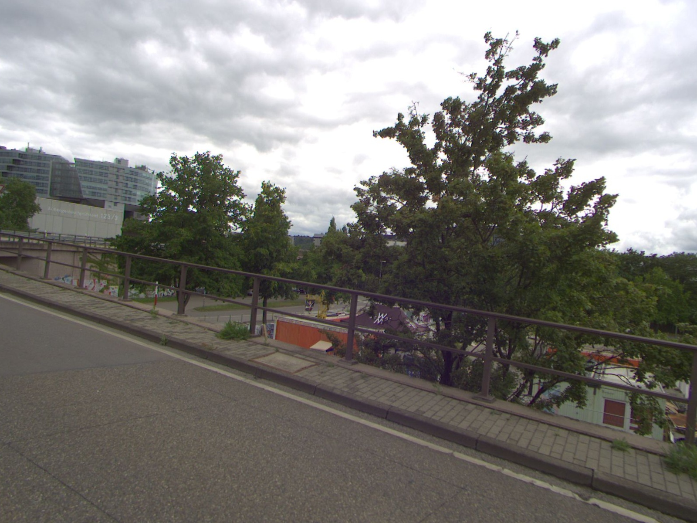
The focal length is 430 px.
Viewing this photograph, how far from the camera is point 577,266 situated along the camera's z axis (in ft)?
17.3

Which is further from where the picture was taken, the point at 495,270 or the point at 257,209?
the point at 257,209

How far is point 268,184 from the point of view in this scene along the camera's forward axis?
3846cm

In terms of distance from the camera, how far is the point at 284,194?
39.5 metres

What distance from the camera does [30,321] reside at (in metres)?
7.52

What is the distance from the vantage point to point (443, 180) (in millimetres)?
8116

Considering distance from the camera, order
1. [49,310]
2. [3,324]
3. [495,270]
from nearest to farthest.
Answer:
1. [495,270]
2. [3,324]
3. [49,310]

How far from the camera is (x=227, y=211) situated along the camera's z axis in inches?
1349

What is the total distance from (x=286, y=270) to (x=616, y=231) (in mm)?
30239

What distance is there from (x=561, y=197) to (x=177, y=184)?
26.8 m

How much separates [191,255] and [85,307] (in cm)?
2299

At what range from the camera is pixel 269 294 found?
36.8 meters

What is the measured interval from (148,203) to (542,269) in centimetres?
3275

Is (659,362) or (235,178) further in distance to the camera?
(235,178)

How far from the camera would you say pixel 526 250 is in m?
5.38

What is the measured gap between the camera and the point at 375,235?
1045 cm

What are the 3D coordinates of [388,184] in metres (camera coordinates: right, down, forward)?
(0.76, -1.38, 8.06)

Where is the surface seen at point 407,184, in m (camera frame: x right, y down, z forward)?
(1.12, -1.39, 8.07)

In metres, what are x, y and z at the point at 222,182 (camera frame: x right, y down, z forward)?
(-8.62, -5.20, 30.14)

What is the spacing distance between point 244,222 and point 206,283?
8.85 metres

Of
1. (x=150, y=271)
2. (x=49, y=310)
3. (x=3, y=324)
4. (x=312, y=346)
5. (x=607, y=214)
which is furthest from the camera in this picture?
(x=150, y=271)

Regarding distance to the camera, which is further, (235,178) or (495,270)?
(235,178)

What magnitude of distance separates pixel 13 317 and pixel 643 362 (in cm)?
1046
